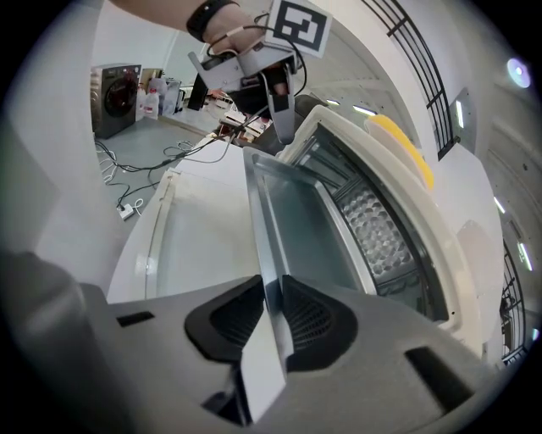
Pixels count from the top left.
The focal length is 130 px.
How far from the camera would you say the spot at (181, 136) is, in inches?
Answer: About 66 in.
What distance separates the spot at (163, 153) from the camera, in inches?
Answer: Its depth is about 52 in.
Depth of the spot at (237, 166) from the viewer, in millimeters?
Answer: Roughly 399 mm.
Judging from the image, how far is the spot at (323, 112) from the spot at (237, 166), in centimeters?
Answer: It's about 30 cm.
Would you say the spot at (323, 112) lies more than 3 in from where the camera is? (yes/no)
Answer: yes
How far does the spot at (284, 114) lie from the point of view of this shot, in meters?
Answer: 0.14 m from the camera.
